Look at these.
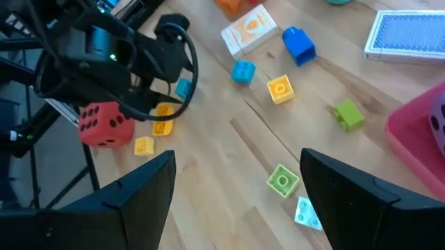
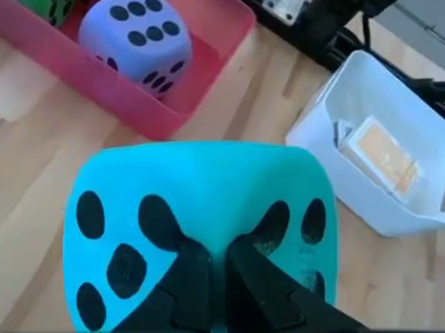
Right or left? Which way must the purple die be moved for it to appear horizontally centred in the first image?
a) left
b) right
a
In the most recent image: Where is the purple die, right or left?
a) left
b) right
a
